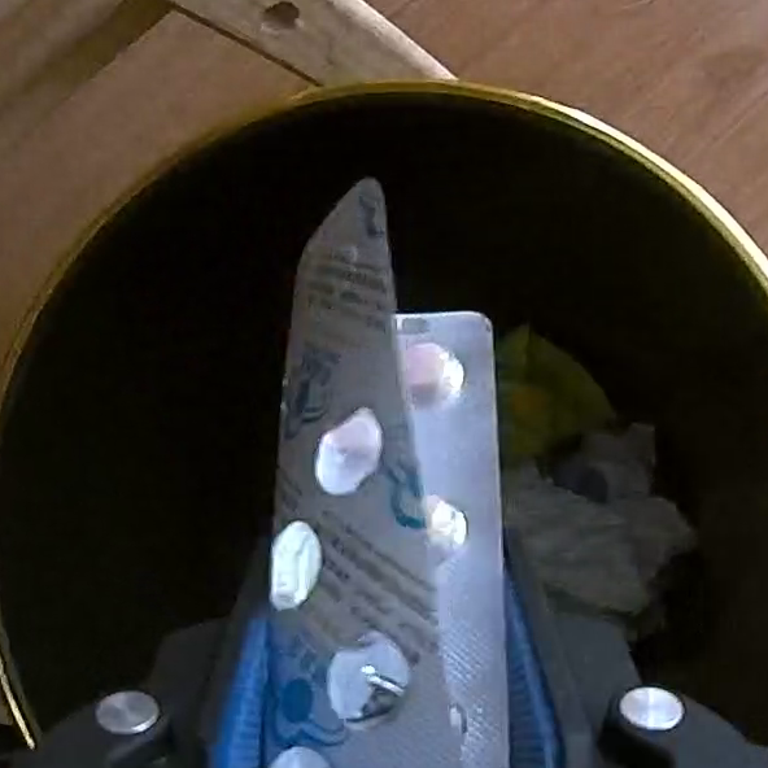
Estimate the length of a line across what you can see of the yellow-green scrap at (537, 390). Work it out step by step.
True span ≈ 5.9 cm
Edges: (510, 331), (562, 444)
Apparent span = √((562 − 510)² + (444 − 331)²) = 124 px
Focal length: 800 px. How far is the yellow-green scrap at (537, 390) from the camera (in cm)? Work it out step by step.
Depth = focal length × true span ÷ apparent span = 800 × 5.9 ÷ 124 = 38.1 cm
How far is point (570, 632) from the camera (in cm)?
8.8
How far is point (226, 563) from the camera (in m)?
0.32
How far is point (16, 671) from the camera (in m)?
0.20
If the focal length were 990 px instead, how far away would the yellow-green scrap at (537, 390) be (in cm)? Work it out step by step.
Depth = focal length × true span ÷ apparent span = 990 × 5.9 ÷ 124 = 47.1 cm
